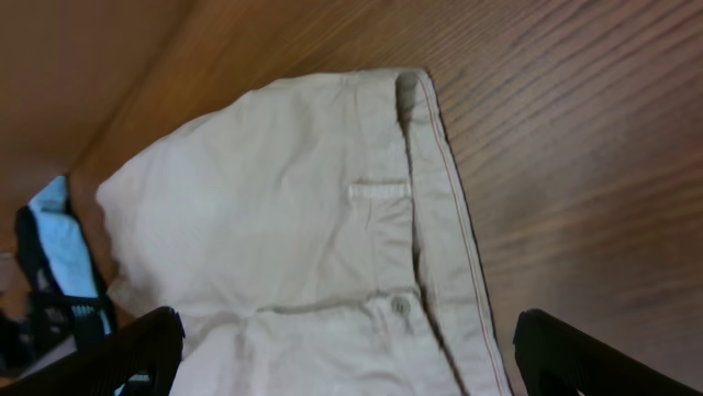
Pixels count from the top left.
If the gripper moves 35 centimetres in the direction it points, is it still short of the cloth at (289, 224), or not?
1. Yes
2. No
2
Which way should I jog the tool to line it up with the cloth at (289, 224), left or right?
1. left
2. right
1
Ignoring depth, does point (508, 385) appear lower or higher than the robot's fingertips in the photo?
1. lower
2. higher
1
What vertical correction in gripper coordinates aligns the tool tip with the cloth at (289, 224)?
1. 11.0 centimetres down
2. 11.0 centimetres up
1
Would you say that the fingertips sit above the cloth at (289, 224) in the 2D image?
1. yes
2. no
2
